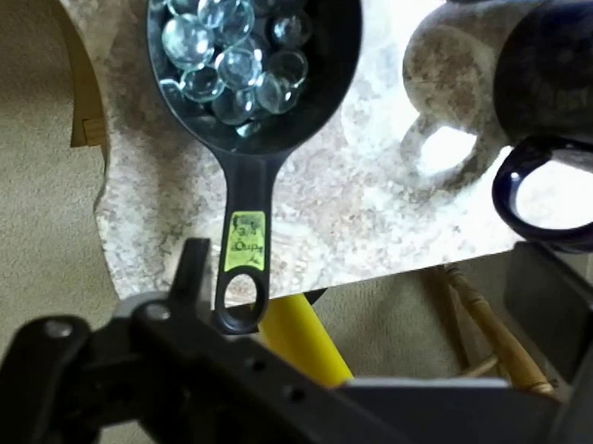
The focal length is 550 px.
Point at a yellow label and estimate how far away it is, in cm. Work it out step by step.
Pixel: (244, 240)
Endpoints: (227, 241), (265, 241)
Span in pixels = 265 - 227 = 38 px
True span: about 1.6 cm
Distance = focal length * true span / span in pixels = 550 * 1.6 / 38 = 23.2 cm
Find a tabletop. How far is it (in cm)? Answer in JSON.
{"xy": [354, 235], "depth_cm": 28.0}
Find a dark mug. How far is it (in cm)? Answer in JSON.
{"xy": [588, 79], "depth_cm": 21.5}
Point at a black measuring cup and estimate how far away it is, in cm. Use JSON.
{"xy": [328, 70], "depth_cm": 22.9}
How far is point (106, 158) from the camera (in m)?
0.247
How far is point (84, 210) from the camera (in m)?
0.812
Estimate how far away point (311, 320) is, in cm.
56.5
